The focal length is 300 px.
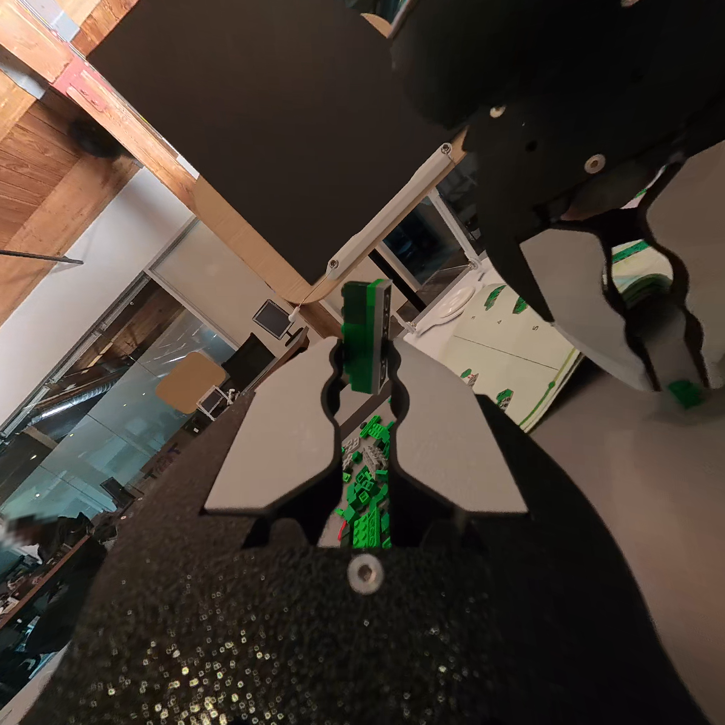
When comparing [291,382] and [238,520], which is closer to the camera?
[238,520]

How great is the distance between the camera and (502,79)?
0.07 metres

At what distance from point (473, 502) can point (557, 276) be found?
11.6cm

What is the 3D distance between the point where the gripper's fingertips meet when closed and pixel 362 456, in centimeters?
19.5

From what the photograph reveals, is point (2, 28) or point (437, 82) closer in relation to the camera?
point (437, 82)

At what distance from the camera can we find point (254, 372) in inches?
103.43

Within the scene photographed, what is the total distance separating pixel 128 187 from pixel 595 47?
4415mm

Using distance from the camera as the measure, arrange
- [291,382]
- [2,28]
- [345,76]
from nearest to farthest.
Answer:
[291,382]
[345,76]
[2,28]

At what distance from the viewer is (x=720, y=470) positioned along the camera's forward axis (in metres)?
0.12

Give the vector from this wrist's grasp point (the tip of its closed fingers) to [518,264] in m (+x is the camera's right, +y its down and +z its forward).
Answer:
(0.072, -0.036, -0.003)

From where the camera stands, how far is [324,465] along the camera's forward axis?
0.236 feet

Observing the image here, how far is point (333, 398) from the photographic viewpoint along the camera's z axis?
10.5 centimetres

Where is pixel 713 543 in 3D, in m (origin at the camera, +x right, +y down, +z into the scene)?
(0.121, 0.062, 0.105)

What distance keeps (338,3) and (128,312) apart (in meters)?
4.19

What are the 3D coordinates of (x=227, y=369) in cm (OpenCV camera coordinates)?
(-117.8, 6.1, 265.4)

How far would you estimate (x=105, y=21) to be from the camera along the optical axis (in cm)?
237.4

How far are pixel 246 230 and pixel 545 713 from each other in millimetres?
456

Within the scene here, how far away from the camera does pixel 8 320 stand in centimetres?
335.6

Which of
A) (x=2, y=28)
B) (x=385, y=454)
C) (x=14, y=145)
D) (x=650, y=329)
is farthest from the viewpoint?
(x=14, y=145)

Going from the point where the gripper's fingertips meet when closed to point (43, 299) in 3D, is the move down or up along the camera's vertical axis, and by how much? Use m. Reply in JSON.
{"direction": "up", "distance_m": 0.685}

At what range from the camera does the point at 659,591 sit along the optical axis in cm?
10.6

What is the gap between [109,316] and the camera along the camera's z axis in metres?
3.55

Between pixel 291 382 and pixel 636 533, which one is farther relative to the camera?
pixel 636 533

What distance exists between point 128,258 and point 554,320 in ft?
14.29

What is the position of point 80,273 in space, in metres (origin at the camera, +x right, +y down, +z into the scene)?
(-3.100, -0.984, 3.350)

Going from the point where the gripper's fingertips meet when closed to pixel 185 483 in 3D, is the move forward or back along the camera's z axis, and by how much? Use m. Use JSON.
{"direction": "back", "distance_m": 0.077}
